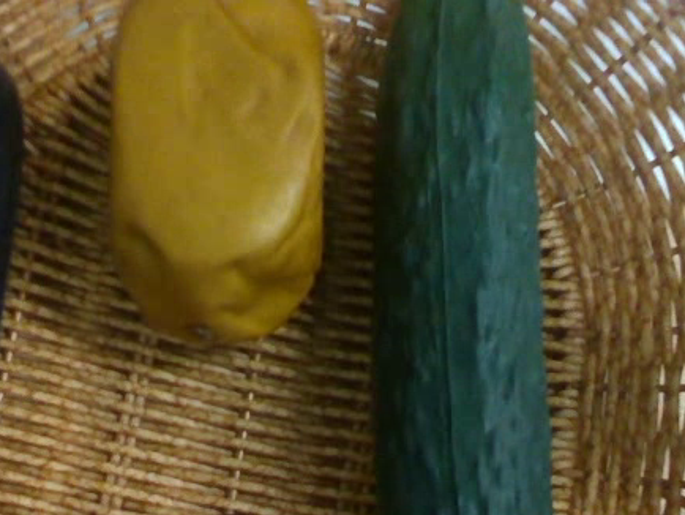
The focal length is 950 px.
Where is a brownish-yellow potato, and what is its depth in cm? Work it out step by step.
Pixel: (221, 157)
Edge pixels: (111, 169), (324, 173)
Apparent span = sqrt((324 - 111)^2 + (173 - 169)^2) = 213 px
True span: about 4.5 cm
Depth = focal length * true span / apparent span = 950 * 4.5 / 213 = 20.1 cm
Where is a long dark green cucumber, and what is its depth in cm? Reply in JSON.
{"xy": [463, 349], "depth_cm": 20.0}
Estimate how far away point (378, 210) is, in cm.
23.0
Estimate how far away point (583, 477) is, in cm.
24.0
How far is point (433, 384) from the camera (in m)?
0.200
